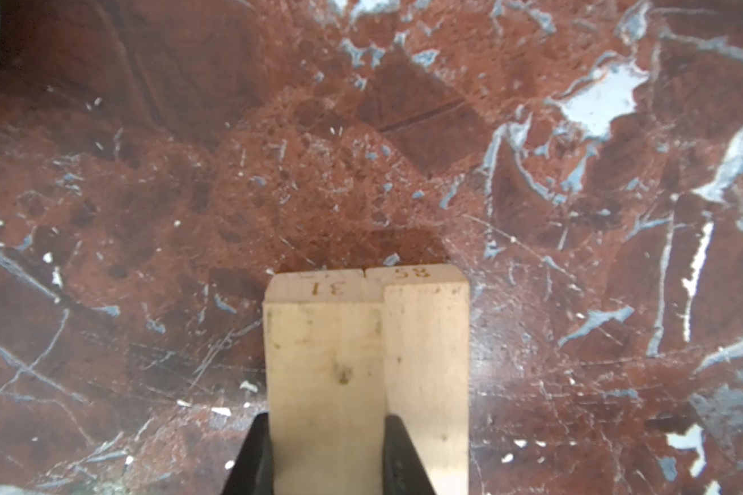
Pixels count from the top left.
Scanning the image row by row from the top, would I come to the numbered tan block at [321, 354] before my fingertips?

yes

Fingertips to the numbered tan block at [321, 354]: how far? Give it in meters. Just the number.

0.030

